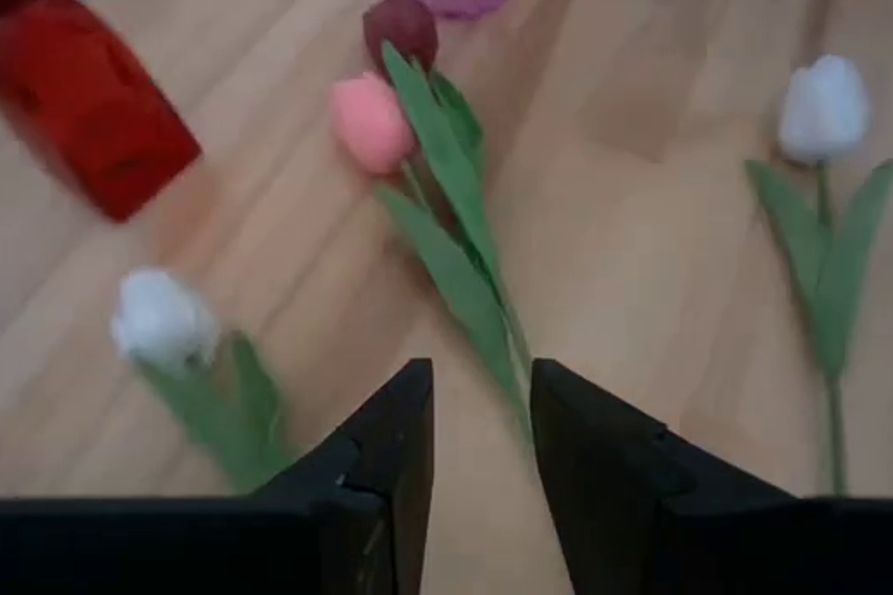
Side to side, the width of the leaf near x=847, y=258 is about 1.8 cm.
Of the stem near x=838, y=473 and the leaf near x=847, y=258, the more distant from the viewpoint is the leaf.
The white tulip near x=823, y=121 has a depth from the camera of 24.9 cm.
